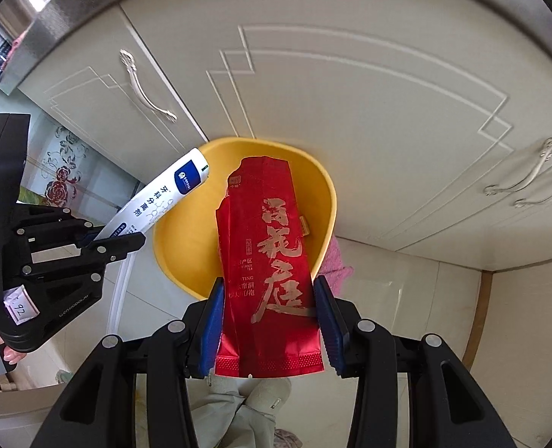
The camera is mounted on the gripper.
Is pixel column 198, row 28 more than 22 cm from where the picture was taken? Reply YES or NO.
NO.

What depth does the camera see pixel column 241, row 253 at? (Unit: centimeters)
12.3 cm.

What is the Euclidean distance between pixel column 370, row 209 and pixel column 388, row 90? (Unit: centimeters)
28.1 cm.

